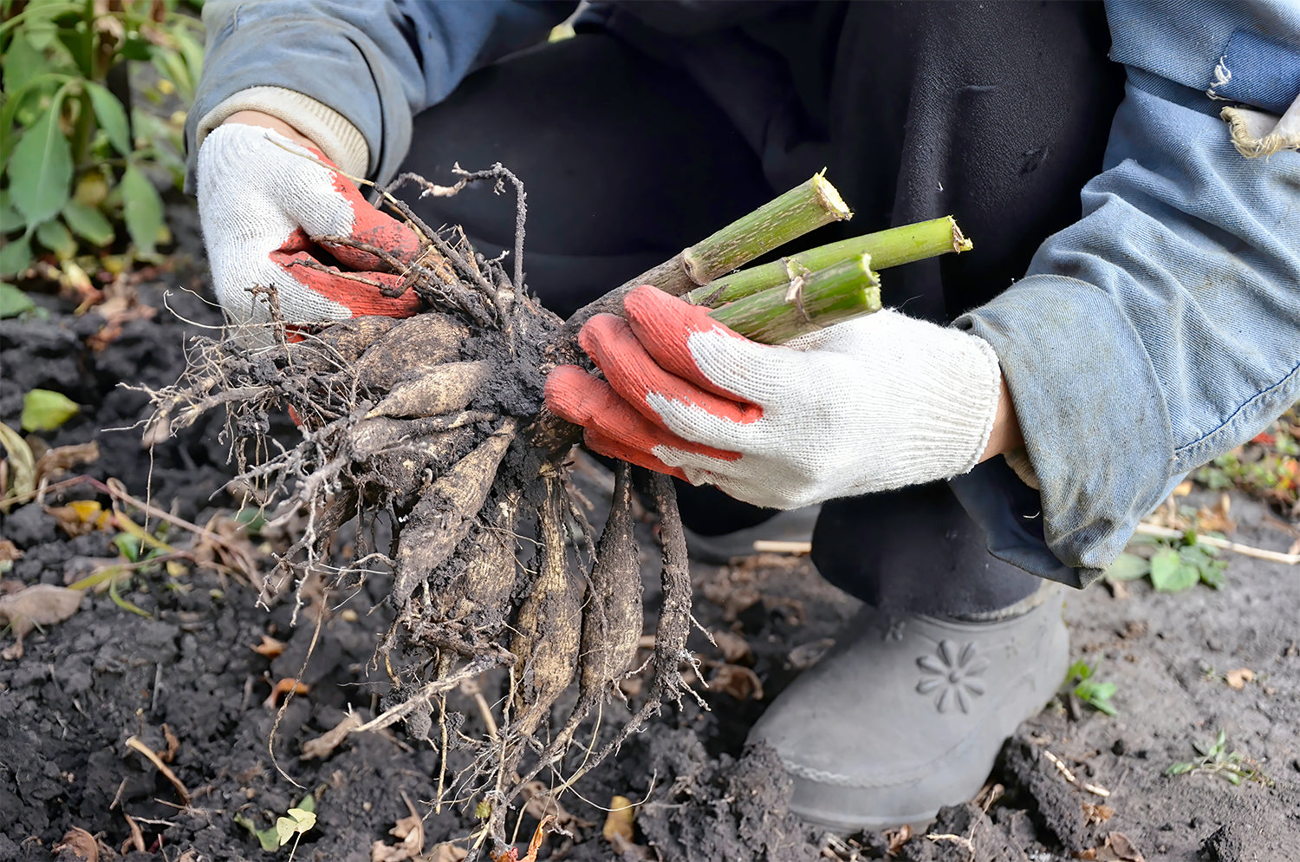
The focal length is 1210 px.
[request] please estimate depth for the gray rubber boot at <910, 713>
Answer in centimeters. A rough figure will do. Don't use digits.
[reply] Sixty centimetres.
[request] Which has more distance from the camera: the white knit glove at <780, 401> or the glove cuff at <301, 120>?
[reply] The glove cuff.
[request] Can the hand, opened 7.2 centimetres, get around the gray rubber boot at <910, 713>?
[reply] No.
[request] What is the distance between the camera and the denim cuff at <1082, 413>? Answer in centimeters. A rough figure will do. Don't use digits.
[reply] Forty-five centimetres.
